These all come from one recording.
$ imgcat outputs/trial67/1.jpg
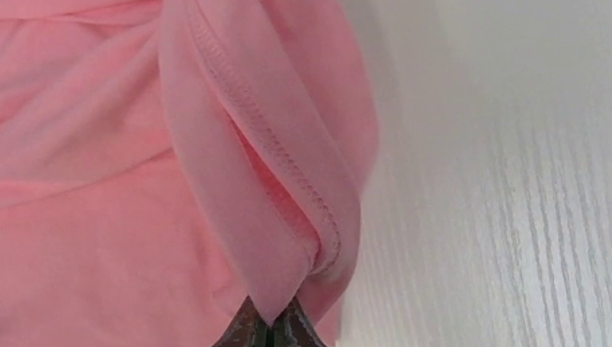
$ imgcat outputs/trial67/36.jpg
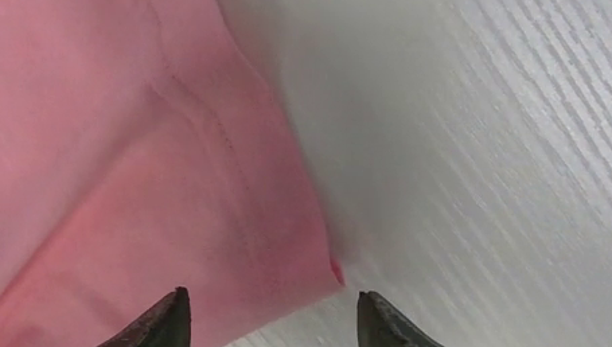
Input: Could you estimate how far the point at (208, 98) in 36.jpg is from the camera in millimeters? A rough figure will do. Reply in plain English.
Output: The distance from the camera to the point at (208, 98) in 36.jpg is 157 mm.
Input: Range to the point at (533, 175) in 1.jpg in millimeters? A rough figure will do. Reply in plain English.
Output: From the lens, the point at (533, 175) in 1.jpg is about 226 mm away.
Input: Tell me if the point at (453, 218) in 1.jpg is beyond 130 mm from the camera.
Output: Yes
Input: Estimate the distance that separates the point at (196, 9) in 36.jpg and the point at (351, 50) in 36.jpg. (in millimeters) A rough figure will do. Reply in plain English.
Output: A straight line from the point at (196, 9) in 36.jpg to the point at (351, 50) in 36.jpg would be 41 mm long.
